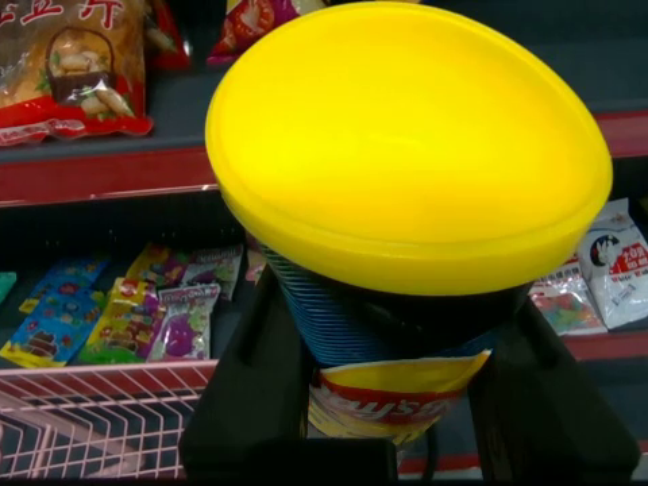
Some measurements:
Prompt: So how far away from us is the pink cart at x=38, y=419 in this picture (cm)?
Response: 59.5

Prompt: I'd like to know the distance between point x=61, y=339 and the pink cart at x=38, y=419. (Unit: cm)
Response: 19.7

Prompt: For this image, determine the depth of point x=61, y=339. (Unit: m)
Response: 0.767

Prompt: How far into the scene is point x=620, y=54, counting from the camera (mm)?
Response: 445

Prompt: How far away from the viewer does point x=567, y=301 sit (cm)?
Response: 67.8

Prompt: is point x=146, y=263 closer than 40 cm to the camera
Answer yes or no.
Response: no

